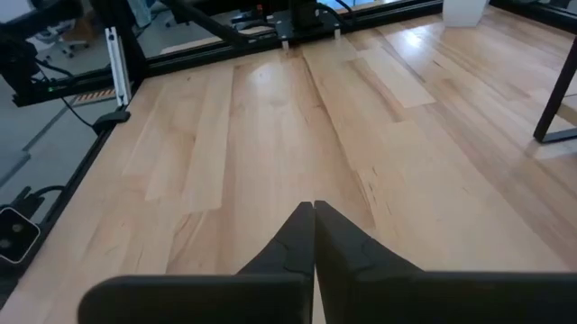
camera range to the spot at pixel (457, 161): 11.1 in.
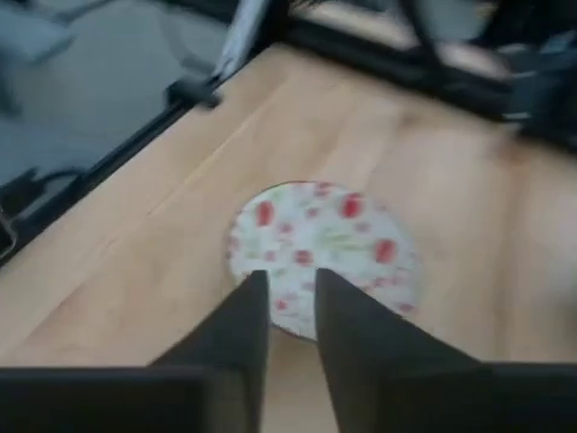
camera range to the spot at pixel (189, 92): 15.7 in.
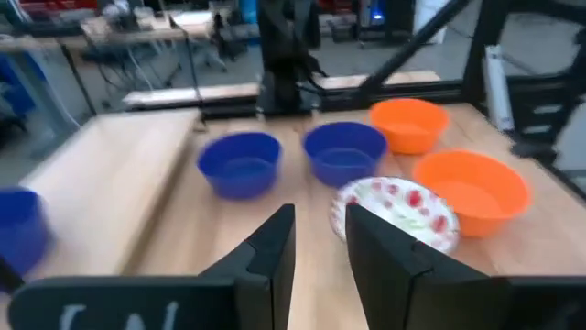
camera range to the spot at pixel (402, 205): 13.4 in.
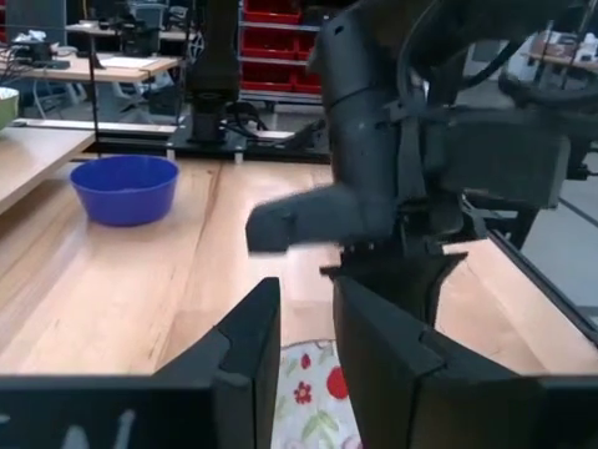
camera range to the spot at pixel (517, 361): 12.4 in.
